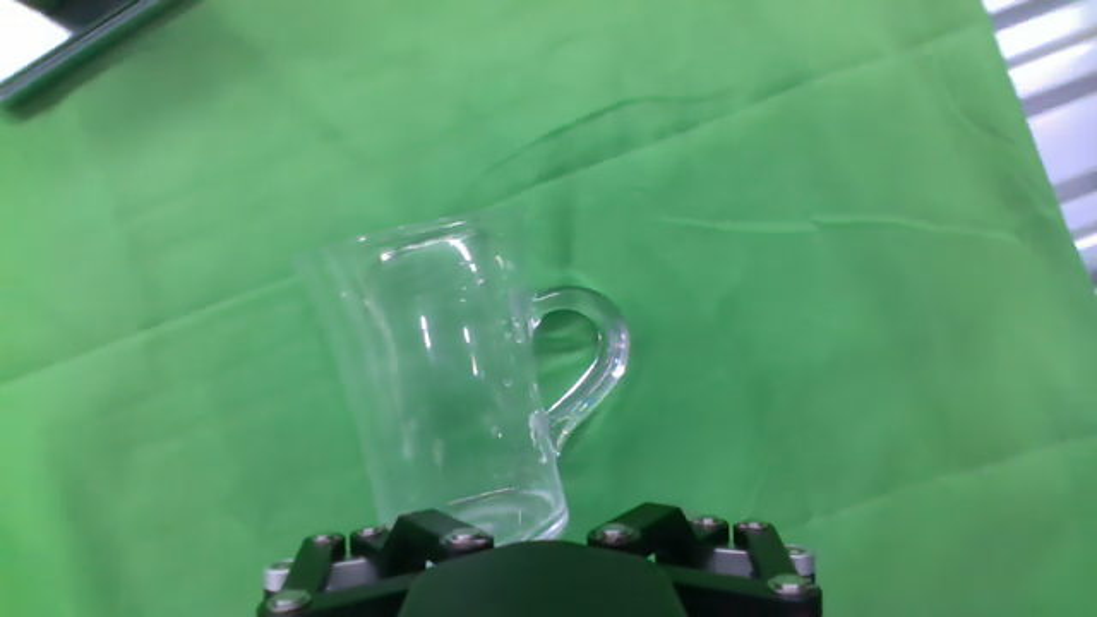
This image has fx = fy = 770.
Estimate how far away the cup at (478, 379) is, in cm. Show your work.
Real size ≈ 12.7 cm
Edge pixels: (356, 419), (626, 331)
Size in the image = √((626 − 356)² + (419 − 331)²) = 284 px
Distance from the camera = focal length × real size ÷ size in the image = 770 × 12.7 ÷ 284 = 34.4 cm
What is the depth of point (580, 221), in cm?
34.0
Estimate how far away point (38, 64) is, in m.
0.35
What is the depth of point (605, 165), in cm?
34.0
